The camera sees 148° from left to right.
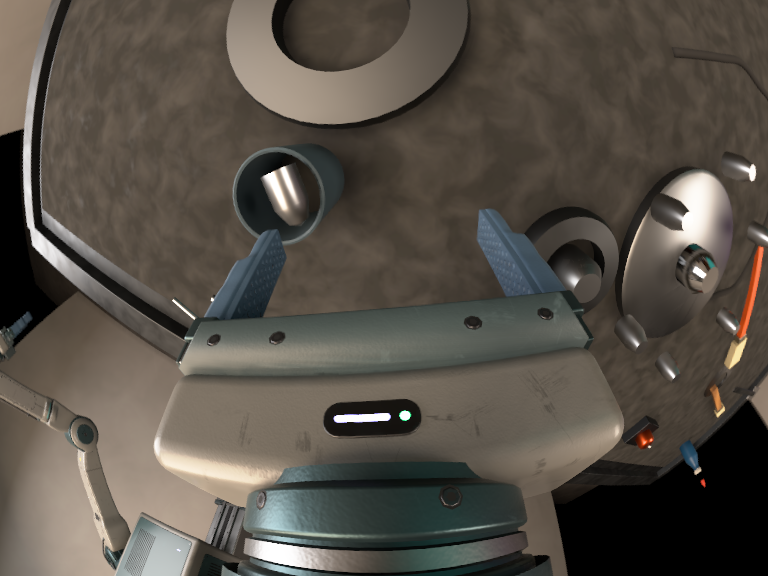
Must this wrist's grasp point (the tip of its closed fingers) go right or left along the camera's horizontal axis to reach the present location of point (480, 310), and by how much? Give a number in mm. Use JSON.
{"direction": "right", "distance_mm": 28}

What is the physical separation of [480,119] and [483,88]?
3.6 centimetres

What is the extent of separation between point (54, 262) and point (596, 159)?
1.049 meters

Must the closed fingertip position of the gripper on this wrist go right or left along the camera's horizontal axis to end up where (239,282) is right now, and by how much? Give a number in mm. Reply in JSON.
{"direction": "left", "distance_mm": 59}

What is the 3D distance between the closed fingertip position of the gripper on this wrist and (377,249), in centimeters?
19.8

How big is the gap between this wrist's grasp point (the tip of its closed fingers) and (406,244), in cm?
19.4

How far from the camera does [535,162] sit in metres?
0.287

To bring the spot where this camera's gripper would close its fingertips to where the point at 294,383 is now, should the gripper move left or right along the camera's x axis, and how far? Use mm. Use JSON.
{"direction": "left", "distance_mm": 17}

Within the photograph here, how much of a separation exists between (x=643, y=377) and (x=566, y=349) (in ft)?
2.179

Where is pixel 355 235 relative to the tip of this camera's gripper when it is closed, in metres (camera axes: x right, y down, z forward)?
(-0.031, -0.032, 0.190)

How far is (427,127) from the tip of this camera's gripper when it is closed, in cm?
19.1

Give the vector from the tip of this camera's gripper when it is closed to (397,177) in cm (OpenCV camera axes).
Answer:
(1.8, -9.1, 15.2)

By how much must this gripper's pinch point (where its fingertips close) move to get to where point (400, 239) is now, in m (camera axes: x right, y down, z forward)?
(0.022, -0.027, 0.188)

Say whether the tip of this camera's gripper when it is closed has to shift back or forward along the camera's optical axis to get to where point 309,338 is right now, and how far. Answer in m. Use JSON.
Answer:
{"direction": "back", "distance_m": 0.088}

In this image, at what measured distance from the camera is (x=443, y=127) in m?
0.281

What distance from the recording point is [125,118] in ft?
0.892

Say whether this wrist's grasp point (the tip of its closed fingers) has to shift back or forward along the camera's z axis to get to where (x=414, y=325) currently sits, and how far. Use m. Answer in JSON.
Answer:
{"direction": "back", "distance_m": 0.088}

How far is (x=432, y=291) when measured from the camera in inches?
15.01

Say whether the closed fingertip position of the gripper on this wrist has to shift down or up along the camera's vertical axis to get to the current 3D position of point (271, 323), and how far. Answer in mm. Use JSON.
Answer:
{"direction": "down", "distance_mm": 40}

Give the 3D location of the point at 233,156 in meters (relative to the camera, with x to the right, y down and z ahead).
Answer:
(-0.184, -0.160, 0.307)
